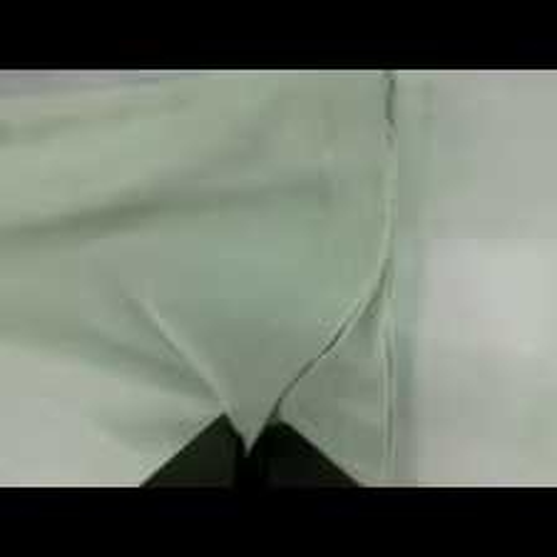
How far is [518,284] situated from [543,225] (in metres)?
0.021

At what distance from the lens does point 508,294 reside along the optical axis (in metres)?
0.191

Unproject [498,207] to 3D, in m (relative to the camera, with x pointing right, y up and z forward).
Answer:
(0.081, 0.032, 0.181)

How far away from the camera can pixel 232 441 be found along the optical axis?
0.161 metres

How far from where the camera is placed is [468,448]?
22.7 centimetres

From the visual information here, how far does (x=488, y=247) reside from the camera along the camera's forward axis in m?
0.188

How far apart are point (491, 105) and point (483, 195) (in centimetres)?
2.8

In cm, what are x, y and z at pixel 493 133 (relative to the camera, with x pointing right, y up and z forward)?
(7.5, 5.3, 17.1)

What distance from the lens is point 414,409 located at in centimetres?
23.2

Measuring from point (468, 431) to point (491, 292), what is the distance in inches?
2.42

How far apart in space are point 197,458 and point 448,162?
120mm

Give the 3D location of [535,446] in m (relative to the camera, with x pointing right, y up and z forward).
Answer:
(0.109, -0.051, 0.212)

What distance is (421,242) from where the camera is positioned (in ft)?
0.649

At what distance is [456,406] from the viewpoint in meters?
0.221

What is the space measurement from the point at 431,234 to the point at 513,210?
2.7 centimetres

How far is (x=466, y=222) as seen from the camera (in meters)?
0.188

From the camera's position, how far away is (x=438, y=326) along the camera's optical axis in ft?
0.686

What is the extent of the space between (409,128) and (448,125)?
1.2 cm
